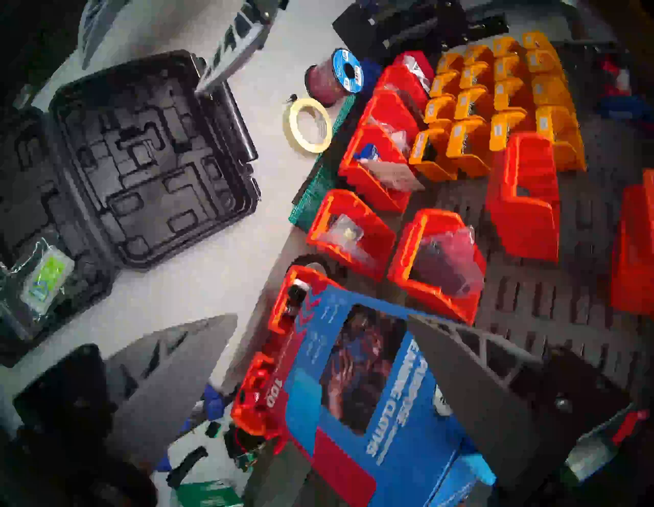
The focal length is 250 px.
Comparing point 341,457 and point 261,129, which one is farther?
point 261,129

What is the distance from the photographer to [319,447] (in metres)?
0.22

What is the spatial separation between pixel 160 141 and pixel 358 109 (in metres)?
0.48

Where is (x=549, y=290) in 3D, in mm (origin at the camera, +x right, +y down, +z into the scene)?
(314, 55, 297)

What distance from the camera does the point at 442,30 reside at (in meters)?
0.47

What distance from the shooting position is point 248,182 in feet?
1.26

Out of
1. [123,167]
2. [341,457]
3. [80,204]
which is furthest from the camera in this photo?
[123,167]

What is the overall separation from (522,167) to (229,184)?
0.43m

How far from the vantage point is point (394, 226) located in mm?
503

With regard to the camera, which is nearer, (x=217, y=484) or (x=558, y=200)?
(x=558, y=200)

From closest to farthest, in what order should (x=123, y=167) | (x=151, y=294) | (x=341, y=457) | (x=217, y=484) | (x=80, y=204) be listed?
1. (x=341, y=457)
2. (x=80, y=204)
3. (x=123, y=167)
4. (x=151, y=294)
5. (x=217, y=484)

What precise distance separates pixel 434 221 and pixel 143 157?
0.39m

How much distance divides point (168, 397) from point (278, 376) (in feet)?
0.90

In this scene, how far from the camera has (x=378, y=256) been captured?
1.562 feet

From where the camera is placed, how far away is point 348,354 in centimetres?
24.9

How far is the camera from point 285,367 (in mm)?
307

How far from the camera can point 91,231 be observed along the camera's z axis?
0.821 ft

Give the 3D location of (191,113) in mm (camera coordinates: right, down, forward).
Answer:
(-207, -218, 361)

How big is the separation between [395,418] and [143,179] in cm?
41.0

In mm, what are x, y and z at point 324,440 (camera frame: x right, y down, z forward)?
(1, 182, 220)

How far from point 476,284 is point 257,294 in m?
0.37

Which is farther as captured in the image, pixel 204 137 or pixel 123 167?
pixel 204 137

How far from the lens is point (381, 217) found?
0.54 metres
